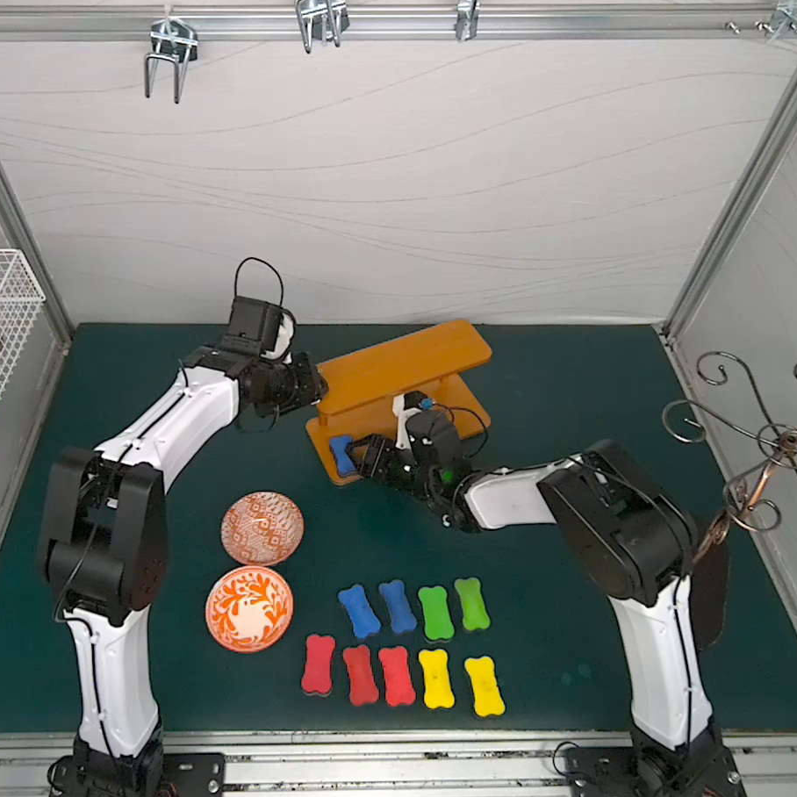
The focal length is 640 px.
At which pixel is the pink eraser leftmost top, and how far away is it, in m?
(318, 677), 0.822 m
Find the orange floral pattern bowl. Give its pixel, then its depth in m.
(249, 609), 0.879 m
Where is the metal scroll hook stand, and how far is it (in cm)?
(686, 420), 69.0 cm
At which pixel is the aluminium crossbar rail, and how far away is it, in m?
(308, 18), 0.780 m
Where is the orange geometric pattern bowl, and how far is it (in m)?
(260, 527), 0.959 m
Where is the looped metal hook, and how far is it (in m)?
(323, 15), 0.783 m
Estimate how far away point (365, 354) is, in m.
1.00
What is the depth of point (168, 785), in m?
0.75
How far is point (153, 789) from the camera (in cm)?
69.0
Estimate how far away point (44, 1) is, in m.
0.82
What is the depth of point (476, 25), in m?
0.79
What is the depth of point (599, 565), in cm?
57.7
